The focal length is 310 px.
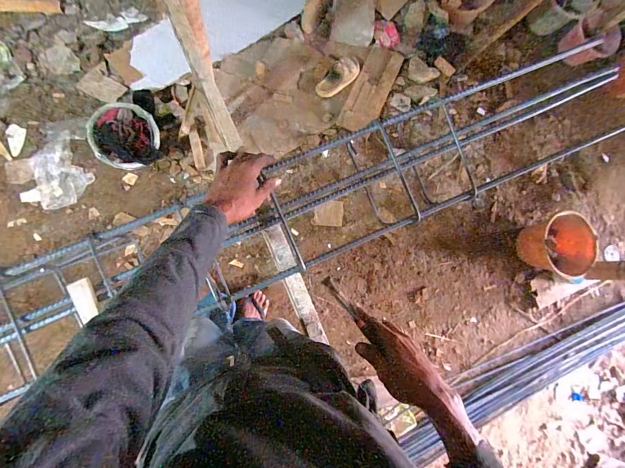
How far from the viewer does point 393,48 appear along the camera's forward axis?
58.65 inches

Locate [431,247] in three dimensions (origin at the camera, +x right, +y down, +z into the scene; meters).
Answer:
(0.527, 0.061, 1.384)

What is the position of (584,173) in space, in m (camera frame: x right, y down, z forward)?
(1.276, -0.284, 1.462)

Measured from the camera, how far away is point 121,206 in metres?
1.298

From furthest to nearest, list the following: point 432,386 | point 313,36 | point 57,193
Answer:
point 313,36 > point 57,193 > point 432,386

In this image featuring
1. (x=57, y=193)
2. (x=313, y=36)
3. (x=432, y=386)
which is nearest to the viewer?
(x=432, y=386)

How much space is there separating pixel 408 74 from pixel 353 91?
0.308m

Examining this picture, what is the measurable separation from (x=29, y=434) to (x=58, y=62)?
1.616 m

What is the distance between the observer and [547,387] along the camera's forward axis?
4.716ft

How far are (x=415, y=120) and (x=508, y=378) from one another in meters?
1.247

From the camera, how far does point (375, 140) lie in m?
1.421

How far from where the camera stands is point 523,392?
1.409 m

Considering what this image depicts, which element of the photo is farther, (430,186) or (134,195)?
(430,186)

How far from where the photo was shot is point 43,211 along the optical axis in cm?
124.7

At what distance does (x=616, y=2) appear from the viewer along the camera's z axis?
1478 millimetres

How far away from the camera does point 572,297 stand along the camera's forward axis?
1441 millimetres

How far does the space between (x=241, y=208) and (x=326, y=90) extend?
112.9 cm

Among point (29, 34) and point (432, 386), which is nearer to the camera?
point (432, 386)

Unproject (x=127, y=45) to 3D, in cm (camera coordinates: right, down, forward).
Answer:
(-79.3, -81.1, 134.1)

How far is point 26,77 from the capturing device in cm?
127.3

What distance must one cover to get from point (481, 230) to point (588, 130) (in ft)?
2.603

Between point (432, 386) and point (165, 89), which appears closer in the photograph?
point (432, 386)

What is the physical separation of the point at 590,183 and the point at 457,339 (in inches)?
38.54
